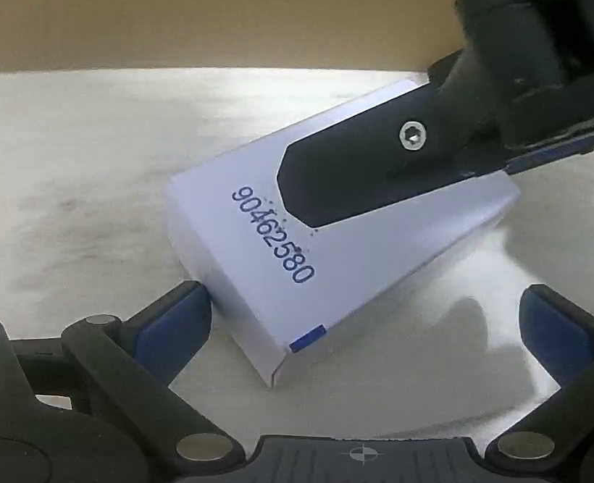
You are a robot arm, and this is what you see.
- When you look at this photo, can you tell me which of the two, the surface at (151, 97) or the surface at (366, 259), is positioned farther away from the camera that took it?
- The surface at (151, 97)
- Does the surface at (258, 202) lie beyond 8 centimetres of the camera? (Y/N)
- Y
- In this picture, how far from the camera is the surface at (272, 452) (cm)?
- 6.6 centimetres
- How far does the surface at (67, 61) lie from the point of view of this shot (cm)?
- 21.3 centimetres
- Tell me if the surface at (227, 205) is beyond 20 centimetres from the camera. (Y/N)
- N
